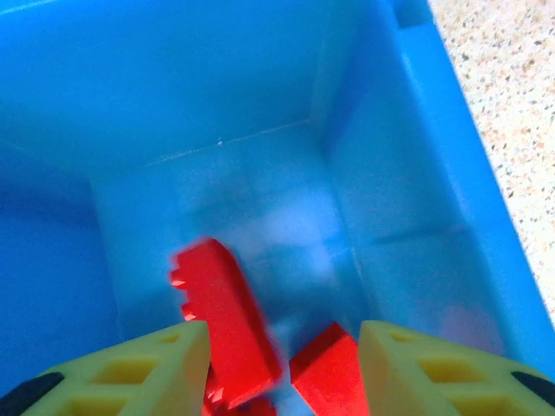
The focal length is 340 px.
Q: Let me know the depth of the blurred red brick located at column 225, row 321.
A: approximately 13.5 centimeters
Q: Do you think the spot at pixel column 509, row 159 or the spot at pixel column 290, row 58 is closer to the camera?
A: the spot at pixel column 290, row 58
Q: Is the spot at pixel column 332, row 23 more in the foreground than the spot at pixel column 214, row 230? Yes or no?
A: yes
Q: The spot at pixel column 28, row 231: more than 20 centimeters from the lens or not? Yes or no?
A: no
